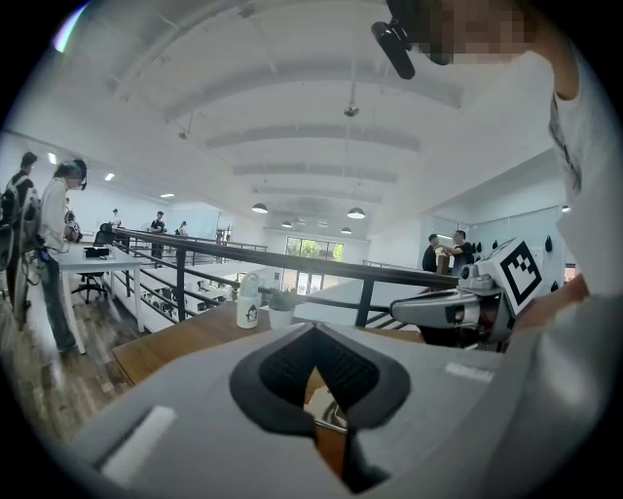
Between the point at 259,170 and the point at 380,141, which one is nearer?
the point at 380,141

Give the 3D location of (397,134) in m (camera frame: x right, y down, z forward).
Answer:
(1.688, -2.355, 2.263)

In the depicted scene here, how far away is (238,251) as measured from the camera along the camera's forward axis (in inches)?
33.03

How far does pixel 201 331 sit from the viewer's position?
396 mm

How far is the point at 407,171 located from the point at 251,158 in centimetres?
412.7

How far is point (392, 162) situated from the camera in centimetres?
298.8

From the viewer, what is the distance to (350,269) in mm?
760

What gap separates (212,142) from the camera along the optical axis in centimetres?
273.8

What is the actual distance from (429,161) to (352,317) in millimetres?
3757

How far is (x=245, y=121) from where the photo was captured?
7.573ft

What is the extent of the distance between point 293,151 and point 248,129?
1.167m

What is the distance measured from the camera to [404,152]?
2.618 m

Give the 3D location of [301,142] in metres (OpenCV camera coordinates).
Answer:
(-0.279, -2.484, 2.897)

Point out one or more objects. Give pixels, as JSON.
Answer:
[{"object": "clip", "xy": [331, 412]}]

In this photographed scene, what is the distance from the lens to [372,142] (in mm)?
2609

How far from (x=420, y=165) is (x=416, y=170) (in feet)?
0.605

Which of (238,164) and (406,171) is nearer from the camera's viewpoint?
(406,171)

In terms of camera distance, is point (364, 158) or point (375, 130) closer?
point (375, 130)
